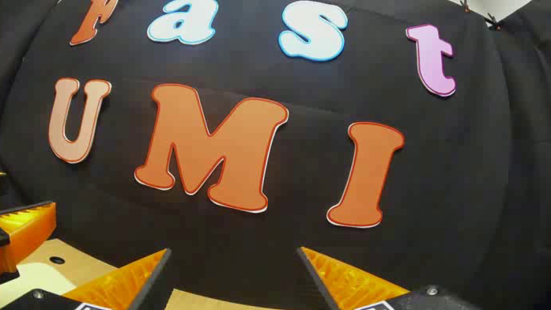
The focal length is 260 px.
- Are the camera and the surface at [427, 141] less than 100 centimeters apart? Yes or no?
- yes
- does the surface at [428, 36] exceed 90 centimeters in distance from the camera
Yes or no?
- no
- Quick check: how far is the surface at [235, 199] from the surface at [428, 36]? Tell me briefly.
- roughly 77.8 centimeters
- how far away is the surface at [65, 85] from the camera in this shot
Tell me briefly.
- Depth: 59.5 centimeters.
